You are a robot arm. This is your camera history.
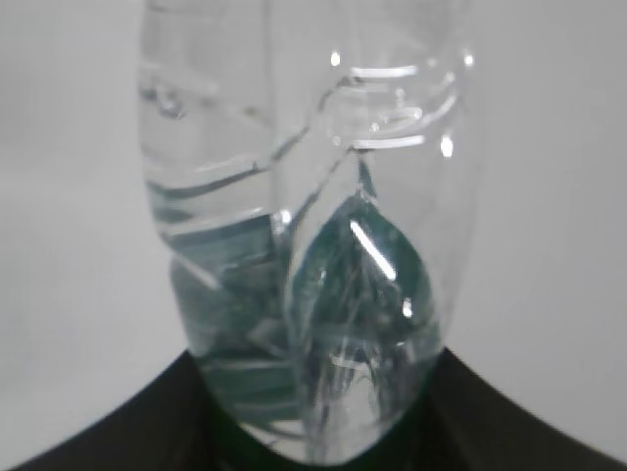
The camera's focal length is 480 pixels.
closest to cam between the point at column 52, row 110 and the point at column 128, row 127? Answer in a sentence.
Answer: Between the point at column 52, row 110 and the point at column 128, row 127, the lens is nearest to the point at column 52, row 110.
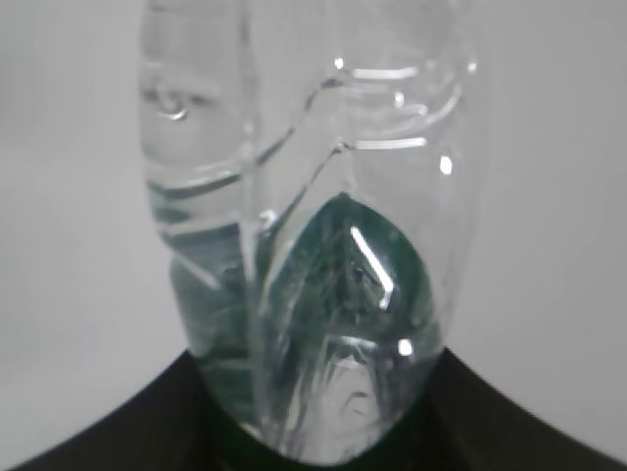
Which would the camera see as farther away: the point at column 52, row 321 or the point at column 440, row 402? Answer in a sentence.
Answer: When the point at column 52, row 321 and the point at column 440, row 402 are compared by camera distance, the farther is the point at column 52, row 321.
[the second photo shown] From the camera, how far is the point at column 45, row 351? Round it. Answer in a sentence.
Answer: The depth of the point at column 45, row 351 is 11 inches.
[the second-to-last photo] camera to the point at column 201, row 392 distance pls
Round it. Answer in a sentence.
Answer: Seen from the camera, the point at column 201, row 392 lies at a depth of 3 inches.
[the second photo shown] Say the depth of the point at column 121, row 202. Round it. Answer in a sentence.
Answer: The point at column 121, row 202 is at a depth of 13 inches.
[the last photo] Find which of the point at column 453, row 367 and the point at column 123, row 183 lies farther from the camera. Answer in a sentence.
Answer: Looking at the point at column 453, row 367 and the point at column 123, row 183, the one further back is the point at column 123, row 183.
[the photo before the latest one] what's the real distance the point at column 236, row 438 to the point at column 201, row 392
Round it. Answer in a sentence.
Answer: Going straight from the point at column 236, row 438 to the point at column 201, row 392 covers 1 inch.
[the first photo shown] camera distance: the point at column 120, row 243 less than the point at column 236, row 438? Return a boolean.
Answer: false
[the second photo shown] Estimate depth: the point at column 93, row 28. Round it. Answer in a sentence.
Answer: Along the camera's viewing axis, the point at column 93, row 28 is 12 inches out.
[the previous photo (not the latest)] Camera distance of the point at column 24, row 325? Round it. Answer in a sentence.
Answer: The point at column 24, row 325 is at a depth of 10 inches.
